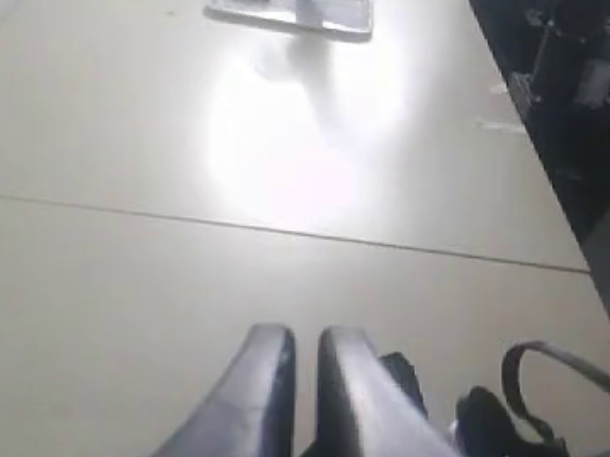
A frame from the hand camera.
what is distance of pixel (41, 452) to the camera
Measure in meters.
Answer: 0.543 m.
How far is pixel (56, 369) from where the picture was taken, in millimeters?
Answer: 601 mm.
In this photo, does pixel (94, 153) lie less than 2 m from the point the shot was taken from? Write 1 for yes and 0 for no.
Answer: 1
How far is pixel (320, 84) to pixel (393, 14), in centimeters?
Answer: 34.6 cm.
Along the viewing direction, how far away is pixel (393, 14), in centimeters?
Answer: 134.3 cm.
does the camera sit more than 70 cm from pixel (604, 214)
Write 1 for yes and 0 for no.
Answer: 1
